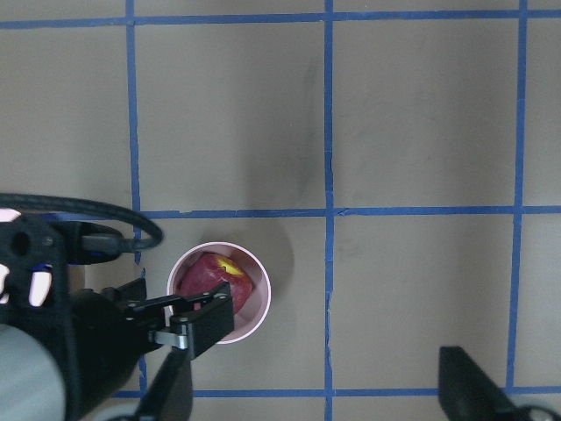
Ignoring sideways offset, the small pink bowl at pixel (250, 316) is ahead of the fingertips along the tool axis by 35.0 cm.
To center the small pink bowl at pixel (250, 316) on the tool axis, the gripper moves 5.6 cm left and 11.3 cm down.
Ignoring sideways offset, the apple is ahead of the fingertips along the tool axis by 32.0 cm.
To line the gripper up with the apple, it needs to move 9.7 cm left.
